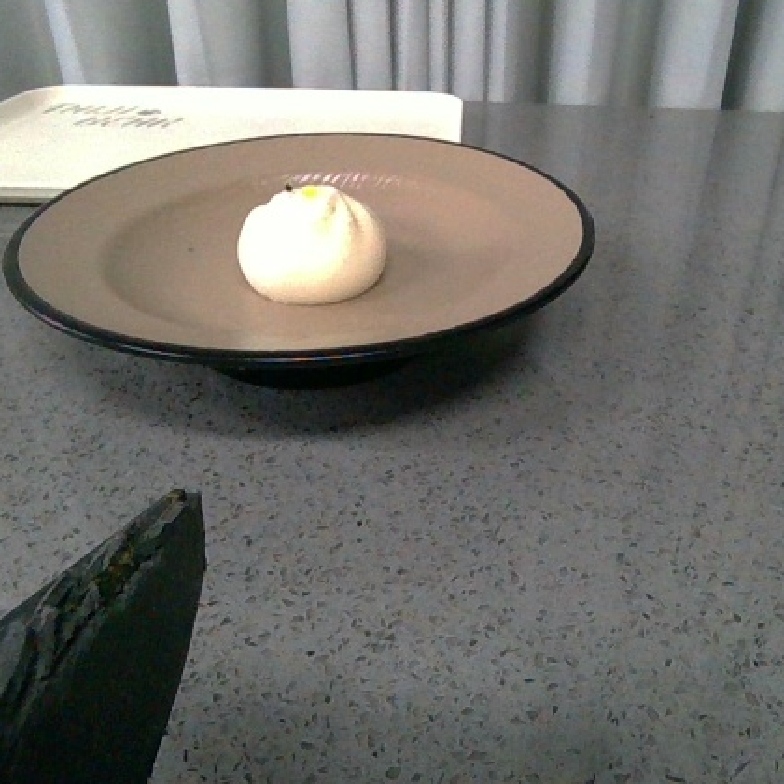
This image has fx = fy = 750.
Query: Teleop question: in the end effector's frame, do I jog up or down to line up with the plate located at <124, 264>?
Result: down
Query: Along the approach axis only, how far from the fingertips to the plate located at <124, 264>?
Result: 20.2 cm
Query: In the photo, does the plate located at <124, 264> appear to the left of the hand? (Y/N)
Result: Y
